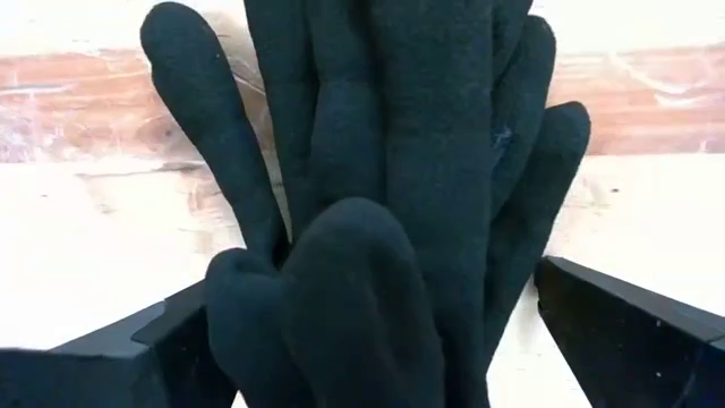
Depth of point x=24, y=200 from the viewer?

3.8 inches

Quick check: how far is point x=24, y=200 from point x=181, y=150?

1.8 inches

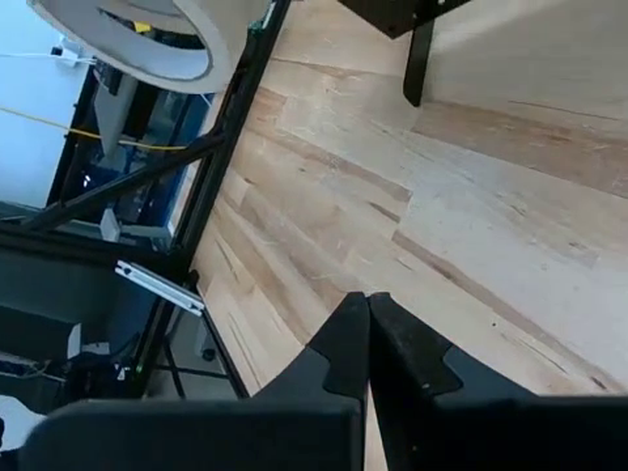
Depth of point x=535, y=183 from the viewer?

10.0 inches

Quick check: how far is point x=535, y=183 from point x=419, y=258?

3.8 inches

